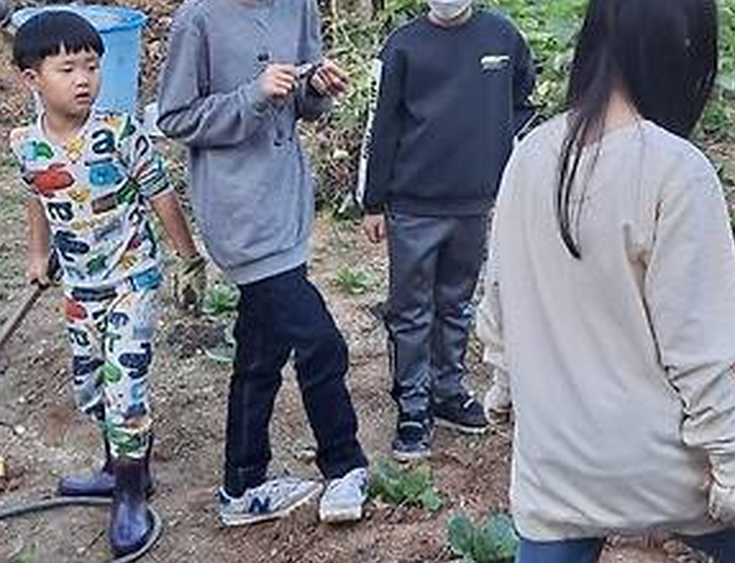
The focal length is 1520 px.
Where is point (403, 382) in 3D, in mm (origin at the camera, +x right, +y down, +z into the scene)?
(100, 281, 4279)

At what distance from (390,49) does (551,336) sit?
5.86ft

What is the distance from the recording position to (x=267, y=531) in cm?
400

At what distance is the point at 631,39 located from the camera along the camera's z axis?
2295 mm

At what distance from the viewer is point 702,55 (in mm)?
2330

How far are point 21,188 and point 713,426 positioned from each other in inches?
212

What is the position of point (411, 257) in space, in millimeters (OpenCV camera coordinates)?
(119, -67, 4176)

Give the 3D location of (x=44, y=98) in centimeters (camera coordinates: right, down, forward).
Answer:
(-78, -44, 366)

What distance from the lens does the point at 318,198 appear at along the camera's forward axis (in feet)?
21.9

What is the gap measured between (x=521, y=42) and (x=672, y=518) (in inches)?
79.0

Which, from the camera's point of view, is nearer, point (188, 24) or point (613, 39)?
point (613, 39)

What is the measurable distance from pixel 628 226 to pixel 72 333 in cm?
205

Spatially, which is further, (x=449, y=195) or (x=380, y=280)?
(x=380, y=280)

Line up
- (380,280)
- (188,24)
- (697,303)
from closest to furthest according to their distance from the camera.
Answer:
(697,303)
(188,24)
(380,280)

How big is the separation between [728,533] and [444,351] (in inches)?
78.7

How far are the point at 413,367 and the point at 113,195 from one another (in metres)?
1.03

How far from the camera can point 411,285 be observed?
13.8ft

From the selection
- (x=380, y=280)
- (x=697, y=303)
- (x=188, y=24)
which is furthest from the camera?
(x=380, y=280)

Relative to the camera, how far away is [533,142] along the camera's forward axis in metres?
2.44

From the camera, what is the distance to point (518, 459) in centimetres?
257

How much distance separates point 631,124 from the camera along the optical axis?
2.32 metres

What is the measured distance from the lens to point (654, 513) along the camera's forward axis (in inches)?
95.3

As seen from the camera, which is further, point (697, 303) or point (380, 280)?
point (380, 280)
